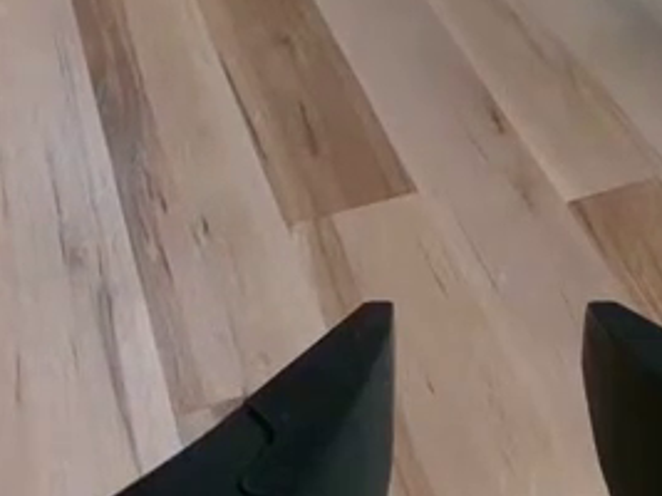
Can you tell me which is farther away, point (660, 407) or point (390, 204)?
(A) point (660, 407)
(B) point (390, 204)
B
Can you tell me which is farther away, point (648, 417) or point (18, 241)?
(A) point (18, 241)
(B) point (648, 417)
A
Can you tell me which is farther away, point (102, 155) or point (655, 13)?
(A) point (102, 155)
(B) point (655, 13)
B
Give the depth of point (192, 50) relative to the camera.
(A) 60.0 centimeters
(B) 29.4 centimeters
B
Give an estimate of the distance between point (102, 155) and point (192, 50).
(A) 5.7 centimeters
(B) 3.6 centimeters
A
